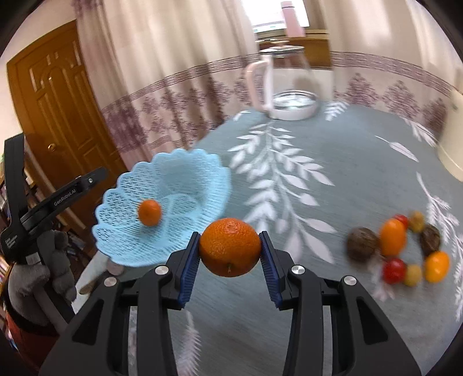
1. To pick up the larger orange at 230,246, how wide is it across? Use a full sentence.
The larger orange at 230,246 is approximately 3.8 cm in width.
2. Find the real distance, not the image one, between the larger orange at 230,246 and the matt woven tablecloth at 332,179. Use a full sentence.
The distance separating the larger orange at 230,246 and the matt woven tablecloth at 332,179 is roughly 21.7 cm.
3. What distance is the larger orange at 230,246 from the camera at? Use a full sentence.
In this image, the depth of the larger orange at 230,246 is roughly 9.6 cm.
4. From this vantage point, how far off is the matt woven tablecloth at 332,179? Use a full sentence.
Relative to the camera, the matt woven tablecloth at 332,179 sits at a depth of 23.9 cm.
